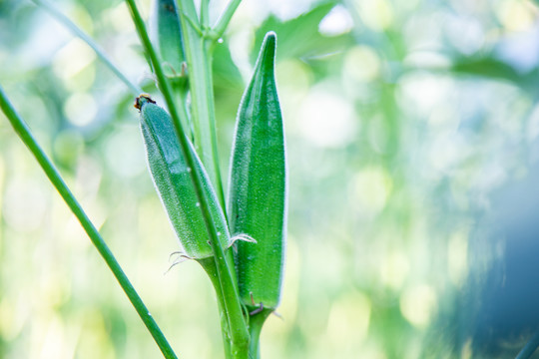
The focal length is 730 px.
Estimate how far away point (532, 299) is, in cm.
17.1
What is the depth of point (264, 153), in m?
0.274
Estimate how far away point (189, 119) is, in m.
0.272
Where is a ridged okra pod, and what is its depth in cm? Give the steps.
Location: (260, 185)
Edges: (258, 307), (268, 34)
Size in pixels = √((268 - 258)² + (307 - 34)²) = 273 px
True size ≈ 10.2 cm
Depth = focal length × true size / size in pixels = 730 × 10.2 / 273 = 27.3 cm
